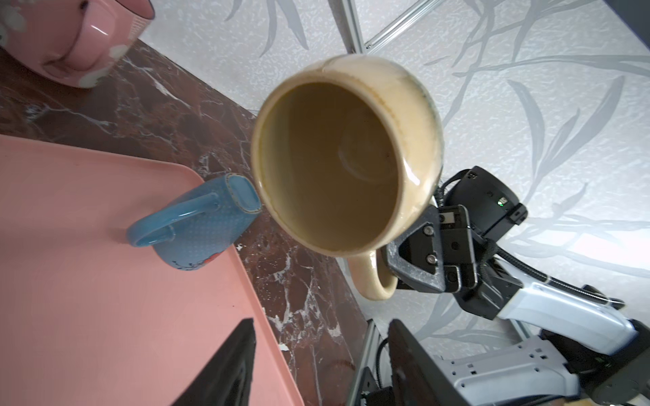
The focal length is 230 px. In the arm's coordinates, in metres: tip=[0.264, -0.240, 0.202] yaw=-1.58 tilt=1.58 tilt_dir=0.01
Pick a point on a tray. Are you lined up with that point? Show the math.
Tray: pixel (116, 324)
Going straight down, the gripper lands: below the picture
Error right in the picture ≈ -0.029 m
Error up in the picture ≈ 0.069 m
Picture right, in the arm's axes = (cos(yaw), sin(yaw)) = (cos(-1.58), sin(-1.58)) = (-0.009, -1.000)
Picture up, in the arm's axes = (-sin(yaw), cos(yaw)) = (1.000, -0.009)
Move = error right * picture right + error up * picture up = -0.029 * (-0.009, -1.000) + 0.069 * (1.000, -0.009) = (0.069, 0.028) m
New position = tip + move = (0.264, -0.240) + (0.069, 0.028) = (0.333, -0.212) m
Distance to move = sqrt(0.069^2 + 0.028^2) = 0.074 m
Lined up (within 0.02 m)? 0.074 >= 0.02, so no
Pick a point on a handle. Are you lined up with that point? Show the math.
Handle: pixel (152, 230)
Going straight down, the gripper lands: below the picture
Error right in the picture ≈ -0.066 m
Error up in the picture ≈ 0.113 m
Picture right, in the arm's axes = (cos(yaw), sin(yaw)) = (cos(-1.58), sin(-1.58)) = (-0.009, -1.000)
Picture up, in the arm's axes = (-sin(yaw), cos(yaw)) = (1.000, -0.009)
Move = error right * picture right + error up * picture up = -0.066 * (-0.009, -1.000) + 0.113 * (1.000, -0.009) = (0.114, 0.065) m
New position = tip + move = (0.264, -0.240) + (0.114, 0.065) = (0.378, -0.175) m
Distance to move = sqrt(0.114^2 + 0.065^2) = 0.131 m
Lined up (within 0.02 m)? 0.131 >= 0.02, so no
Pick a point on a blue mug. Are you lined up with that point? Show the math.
Blue mug: pixel (190, 231)
Going straight down, the gripper lands: below the picture
Error right in the picture ≈ -0.042 m
Error up in the picture ≈ 0.140 m
Picture right, in the arm's axes = (cos(yaw), sin(yaw)) = (cos(-1.58), sin(-1.58)) = (-0.009, -1.000)
Picture up, in the arm's axes = (-sin(yaw), cos(yaw)) = (1.000, -0.009)
Move = error right * picture right + error up * picture up = -0.042 * (-0.009, -1.000) + 0.140 * (1.000, -0.009) = (0.140, 0.041) m
New position = tip + move = (0.264, -0.240) + (0.140, 0.041) = (0.404, -0.199) m
Distance to move = sqrt(0.140^2 + 0.041^2) = 0.146 m
Lined up (within 0.02 m)? 0.146 >= 0.02, so no
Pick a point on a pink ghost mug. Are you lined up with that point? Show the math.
Pink ghost mug: pixel (93, 26)
Going straight down, the gripper lands: below the picture
Error right in the picture ≈ -0.215 m
Error up in the picture ≈ 0.171 m
Picture right, in the arm's axes = (cos(yaw), sin(yaw)) = (cos(-1.58), sin(-1.58)) = (-0.009, -1.000)
Picture up, in the arm's axes = (-sin(yaw), cos(yaw)) = (1.000, -0.009)
Move = error right * picture right + error up * picture up = -0.215 * (-0.009, -1.000) + 0.171 * (1.000, -0.009) = (0.173, 0.213) m
New position = tip + move = (0.264, -0.240) + (0.173, 0.213) = (0.437, -0.027) m
Distance to move = sqrt(0.173^2 + 0.213^2) = 0.274 m
Lined up (within 0.02 m)? 0.274 >= 0.02, so no
